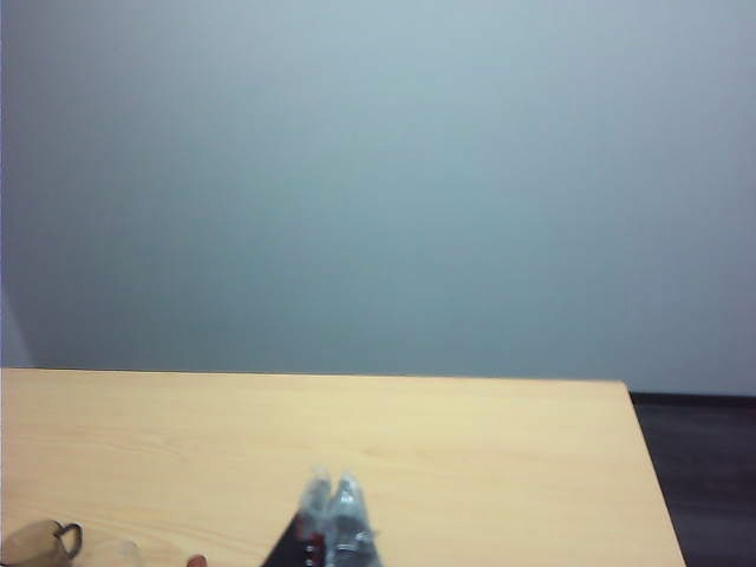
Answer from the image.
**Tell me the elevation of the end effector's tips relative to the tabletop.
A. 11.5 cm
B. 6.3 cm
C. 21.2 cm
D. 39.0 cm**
D. 39.0 cm

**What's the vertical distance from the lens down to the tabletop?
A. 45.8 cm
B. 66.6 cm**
A. 45.8 cm

